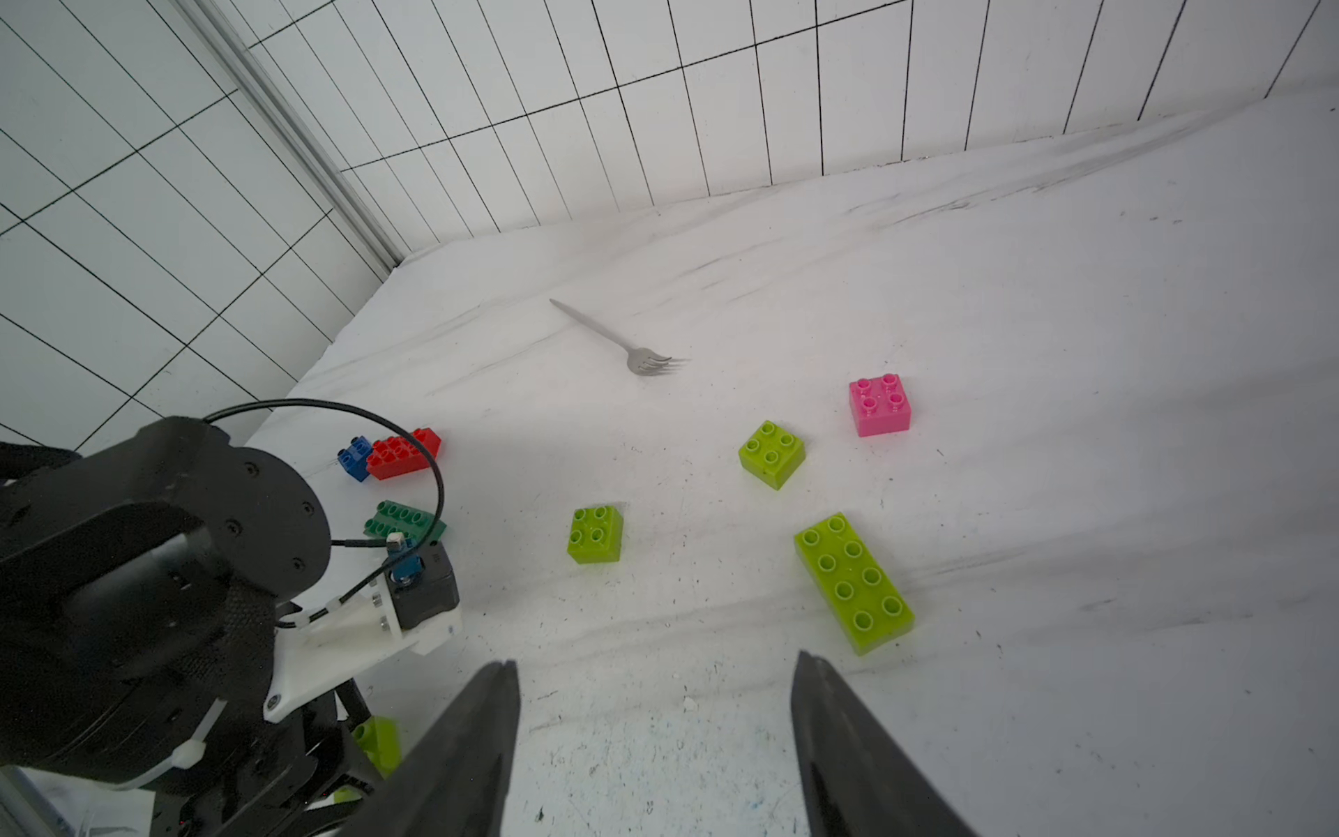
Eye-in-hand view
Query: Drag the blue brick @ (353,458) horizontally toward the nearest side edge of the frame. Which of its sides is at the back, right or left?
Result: Right
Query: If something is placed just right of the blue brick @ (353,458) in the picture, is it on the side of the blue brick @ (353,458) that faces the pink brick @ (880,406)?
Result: Yes
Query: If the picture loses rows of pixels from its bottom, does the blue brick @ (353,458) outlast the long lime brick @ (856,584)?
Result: Yes
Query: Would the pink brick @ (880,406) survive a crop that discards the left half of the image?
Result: Yes
